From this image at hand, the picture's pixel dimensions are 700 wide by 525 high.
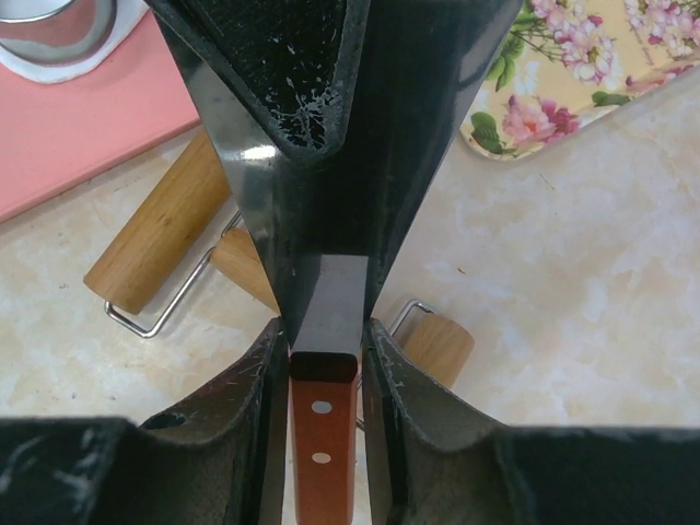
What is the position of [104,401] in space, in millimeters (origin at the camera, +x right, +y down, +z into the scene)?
(-122, 69, 230)

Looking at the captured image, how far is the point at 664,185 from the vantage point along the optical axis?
0.953 ft

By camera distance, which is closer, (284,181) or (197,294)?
(284,181)

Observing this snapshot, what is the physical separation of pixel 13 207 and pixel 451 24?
0.760ft

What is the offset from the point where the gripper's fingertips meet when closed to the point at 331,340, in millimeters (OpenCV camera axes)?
(2, 0, -21)

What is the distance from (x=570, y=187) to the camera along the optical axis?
281 mm

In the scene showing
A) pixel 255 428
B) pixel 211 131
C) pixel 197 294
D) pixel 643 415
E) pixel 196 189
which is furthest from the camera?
pixel 643 415

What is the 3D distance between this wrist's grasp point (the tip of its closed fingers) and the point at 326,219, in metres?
0.05

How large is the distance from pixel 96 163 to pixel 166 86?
0.06 metres

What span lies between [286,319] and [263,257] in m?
0.02

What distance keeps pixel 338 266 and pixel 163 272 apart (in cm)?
13.5

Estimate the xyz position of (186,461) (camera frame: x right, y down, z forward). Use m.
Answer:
(-0.015, 0.018, 0.042)

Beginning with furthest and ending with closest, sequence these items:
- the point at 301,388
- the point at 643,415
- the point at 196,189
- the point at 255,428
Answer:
the point at 643,415 > the point at 196,189 > the point at 301,388 > the point at 255,428

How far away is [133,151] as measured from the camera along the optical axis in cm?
24.2

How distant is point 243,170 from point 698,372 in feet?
0.98

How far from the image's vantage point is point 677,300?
282 millimetres

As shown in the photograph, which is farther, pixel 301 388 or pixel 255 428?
pixel 301 388

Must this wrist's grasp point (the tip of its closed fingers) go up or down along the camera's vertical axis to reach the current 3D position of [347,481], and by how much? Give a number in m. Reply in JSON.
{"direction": "down", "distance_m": 0.044}

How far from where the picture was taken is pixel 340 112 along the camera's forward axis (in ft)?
0.32

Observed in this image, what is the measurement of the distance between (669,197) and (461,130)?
13.9 centimetres

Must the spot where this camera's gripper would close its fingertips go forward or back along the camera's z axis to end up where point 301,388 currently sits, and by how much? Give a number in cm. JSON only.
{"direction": "back", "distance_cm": 2.4}

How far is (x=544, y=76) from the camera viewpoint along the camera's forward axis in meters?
0.28

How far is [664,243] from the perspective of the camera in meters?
0.29

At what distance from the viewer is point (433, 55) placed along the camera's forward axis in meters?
0.09

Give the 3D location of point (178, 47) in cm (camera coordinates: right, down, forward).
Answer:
(-3.2, -4.1, 8.8)

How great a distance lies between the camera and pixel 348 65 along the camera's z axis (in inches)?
3.60

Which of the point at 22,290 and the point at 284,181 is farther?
the point at 22,290
